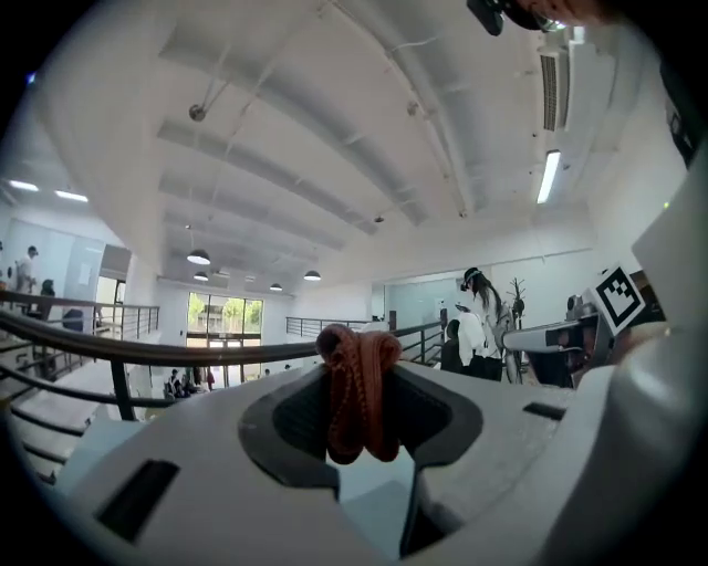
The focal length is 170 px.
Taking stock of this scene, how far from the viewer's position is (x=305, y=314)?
6.812 m

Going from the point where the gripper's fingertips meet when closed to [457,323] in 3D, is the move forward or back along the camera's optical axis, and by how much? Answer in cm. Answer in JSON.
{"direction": "forward", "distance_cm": 93.3}

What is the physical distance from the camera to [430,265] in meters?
3.897

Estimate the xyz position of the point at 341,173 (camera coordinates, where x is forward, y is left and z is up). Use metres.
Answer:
(2.881, 0.268, 2.073)

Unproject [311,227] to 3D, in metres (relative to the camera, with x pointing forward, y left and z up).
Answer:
(4.829, 1.322, 1.619)

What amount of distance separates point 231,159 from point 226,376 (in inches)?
250.90

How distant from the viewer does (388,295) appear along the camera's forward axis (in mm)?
5979

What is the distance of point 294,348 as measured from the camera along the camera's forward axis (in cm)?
84.6

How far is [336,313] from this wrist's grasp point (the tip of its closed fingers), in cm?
574.6

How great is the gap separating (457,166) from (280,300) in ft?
23.946

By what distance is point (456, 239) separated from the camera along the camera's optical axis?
3.570 metres

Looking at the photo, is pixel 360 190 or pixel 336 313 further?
pixel 336 313

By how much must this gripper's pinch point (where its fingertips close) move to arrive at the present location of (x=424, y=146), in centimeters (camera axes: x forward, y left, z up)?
(203.8, -110.1, 221.8)

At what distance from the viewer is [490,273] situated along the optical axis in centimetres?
299.0

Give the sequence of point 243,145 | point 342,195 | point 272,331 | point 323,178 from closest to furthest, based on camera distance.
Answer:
point 243,145 → point 323,178 → point 342,195 → point 272,331

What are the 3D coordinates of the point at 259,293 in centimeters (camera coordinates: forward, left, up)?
(612.0, 381.5, -51.5)

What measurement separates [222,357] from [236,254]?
5.833 m

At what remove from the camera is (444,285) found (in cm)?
483.5

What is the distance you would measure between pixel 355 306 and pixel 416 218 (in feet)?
10.394

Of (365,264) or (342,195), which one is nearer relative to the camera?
(342,195)

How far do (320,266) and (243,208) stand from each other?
11.443 feet

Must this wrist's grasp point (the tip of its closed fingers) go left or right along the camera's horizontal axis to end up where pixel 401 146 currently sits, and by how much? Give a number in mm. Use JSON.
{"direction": "right", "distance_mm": 730}

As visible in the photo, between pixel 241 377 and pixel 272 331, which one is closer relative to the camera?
pixel 241 377

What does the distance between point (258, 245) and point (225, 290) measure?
2166 mm

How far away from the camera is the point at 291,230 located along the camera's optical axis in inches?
176.07

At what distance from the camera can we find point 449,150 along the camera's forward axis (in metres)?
1.960

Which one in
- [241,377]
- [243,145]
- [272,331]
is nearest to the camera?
[243,145]
